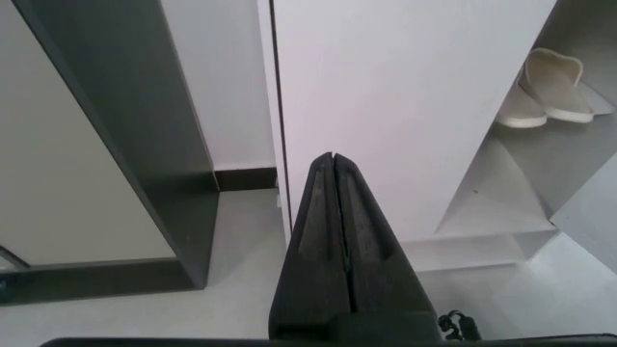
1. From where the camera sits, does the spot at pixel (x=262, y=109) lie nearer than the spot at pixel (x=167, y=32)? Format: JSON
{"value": false}
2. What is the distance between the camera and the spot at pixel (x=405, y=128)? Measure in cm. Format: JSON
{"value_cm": 36}
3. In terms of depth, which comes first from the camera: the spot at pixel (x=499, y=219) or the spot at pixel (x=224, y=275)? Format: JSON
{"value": "spot at pixel (x=499, y=219)"}
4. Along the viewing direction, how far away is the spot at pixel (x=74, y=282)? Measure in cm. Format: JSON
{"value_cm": 60}
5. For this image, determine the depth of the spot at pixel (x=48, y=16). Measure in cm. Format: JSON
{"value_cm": 26}
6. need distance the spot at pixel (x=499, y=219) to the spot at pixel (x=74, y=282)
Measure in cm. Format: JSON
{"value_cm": 81}
